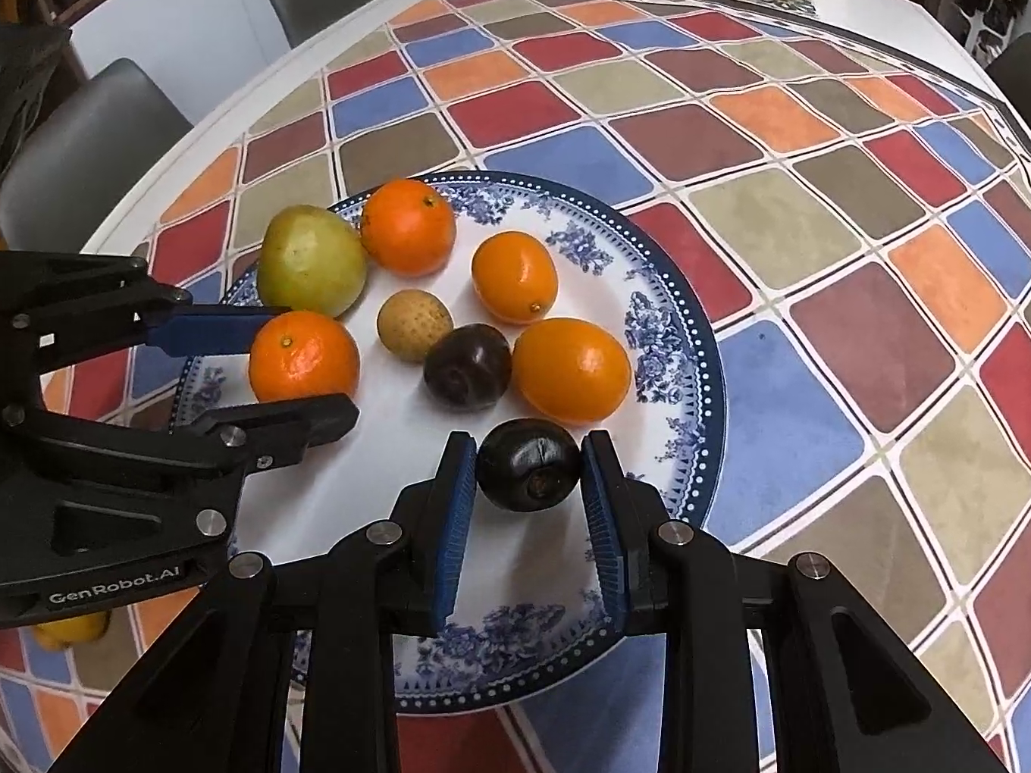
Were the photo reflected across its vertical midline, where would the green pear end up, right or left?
Right
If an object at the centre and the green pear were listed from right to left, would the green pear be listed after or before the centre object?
After
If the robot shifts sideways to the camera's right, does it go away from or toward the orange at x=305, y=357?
Away from
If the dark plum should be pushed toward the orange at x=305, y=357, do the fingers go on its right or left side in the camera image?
Right
